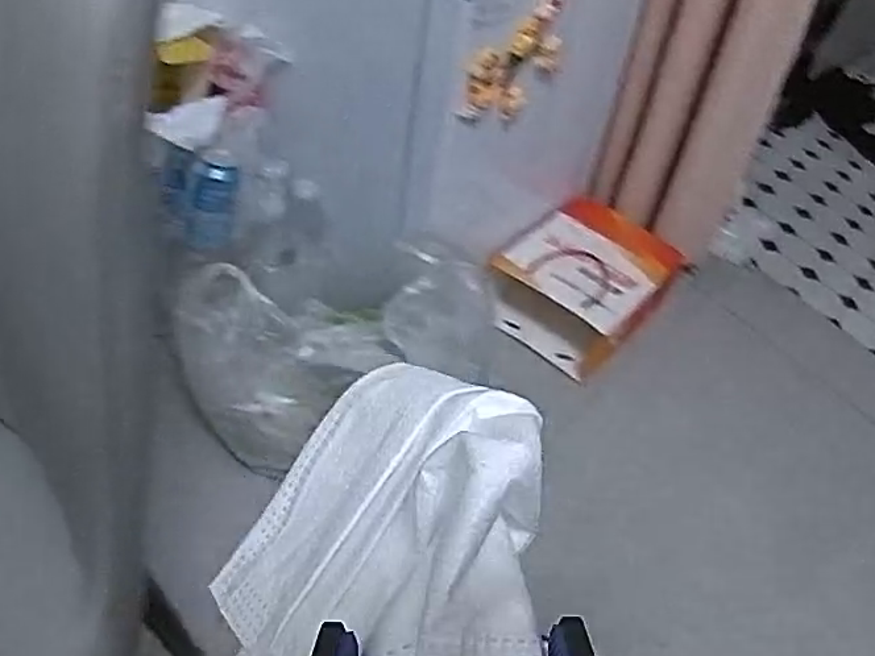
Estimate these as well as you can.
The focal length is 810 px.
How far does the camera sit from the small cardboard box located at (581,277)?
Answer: ~116.2 centimetres
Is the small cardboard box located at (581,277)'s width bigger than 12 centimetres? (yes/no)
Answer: yes
